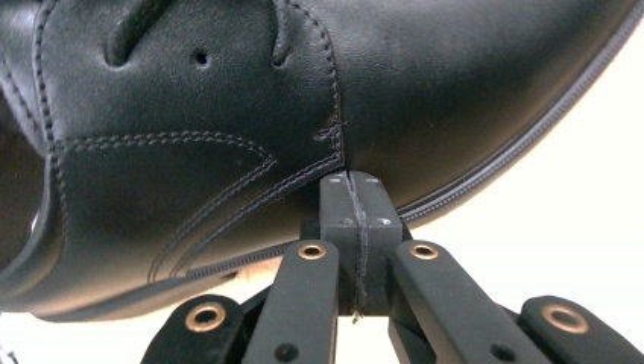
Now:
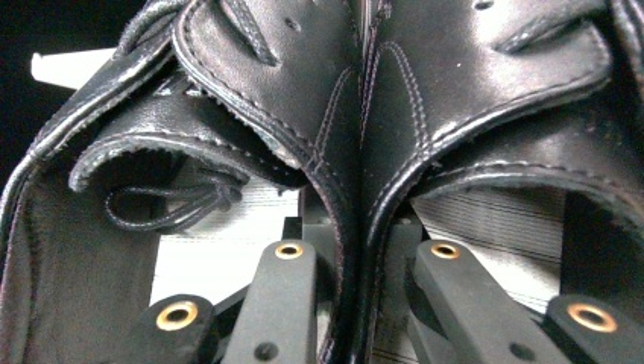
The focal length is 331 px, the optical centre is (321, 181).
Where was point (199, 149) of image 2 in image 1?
moved
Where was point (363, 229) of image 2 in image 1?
moved
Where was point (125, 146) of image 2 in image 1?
out of view
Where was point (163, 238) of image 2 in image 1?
out of view
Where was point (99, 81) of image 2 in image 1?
out of view
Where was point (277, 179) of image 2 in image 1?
moved
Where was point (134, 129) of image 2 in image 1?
out of view
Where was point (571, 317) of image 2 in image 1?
on the gripper
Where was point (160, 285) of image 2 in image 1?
out of view
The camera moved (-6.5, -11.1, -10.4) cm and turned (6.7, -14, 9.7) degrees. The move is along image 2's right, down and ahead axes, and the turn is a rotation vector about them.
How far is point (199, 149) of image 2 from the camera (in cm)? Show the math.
In image 1: it moved, so can't triangulate
Estimated depth ≈ 7.2 cm
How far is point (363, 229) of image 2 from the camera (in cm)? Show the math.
In image 1: it moved, so can't triangulate
Estimated depth ≈ 8.3 cm
